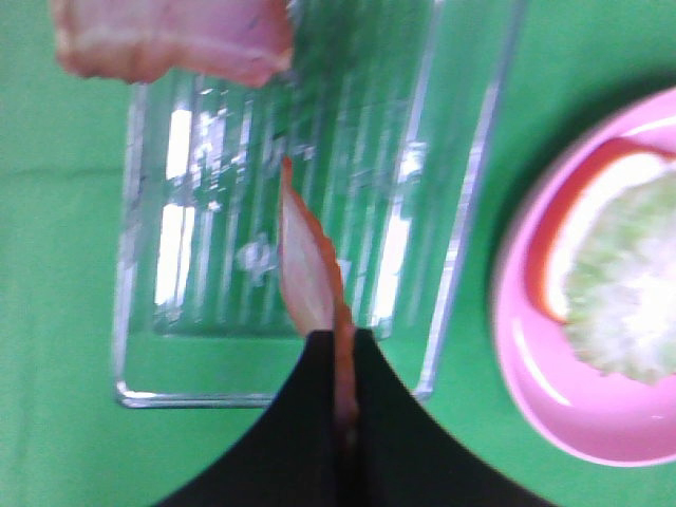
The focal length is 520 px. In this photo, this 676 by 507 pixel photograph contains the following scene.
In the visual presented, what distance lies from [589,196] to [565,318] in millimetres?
63

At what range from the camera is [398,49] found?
0.234 meters

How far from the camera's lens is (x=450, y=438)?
0.248 ft

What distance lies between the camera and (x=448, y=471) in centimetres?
6.6

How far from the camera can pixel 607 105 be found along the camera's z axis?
10.23 inches

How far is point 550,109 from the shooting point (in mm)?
256

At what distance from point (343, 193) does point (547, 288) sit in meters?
0.112

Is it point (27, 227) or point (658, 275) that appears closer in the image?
point (27, 227)

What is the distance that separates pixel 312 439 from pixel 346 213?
0.592 feet

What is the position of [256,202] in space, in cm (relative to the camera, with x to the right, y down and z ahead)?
(-3.7, -1.3, 24.1)

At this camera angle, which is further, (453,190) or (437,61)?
(453,190)

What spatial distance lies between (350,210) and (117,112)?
0.363 feet

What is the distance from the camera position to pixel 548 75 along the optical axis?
250 millimetres

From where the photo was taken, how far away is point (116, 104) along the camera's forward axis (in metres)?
0.220

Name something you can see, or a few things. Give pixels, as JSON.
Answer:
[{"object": "strip", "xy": [306, 275]}]

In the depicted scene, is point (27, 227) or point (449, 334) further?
point (449, 334)

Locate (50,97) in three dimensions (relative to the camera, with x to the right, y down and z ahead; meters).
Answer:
(-0.117, -0.054, 0.215)

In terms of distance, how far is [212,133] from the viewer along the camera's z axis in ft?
0.754
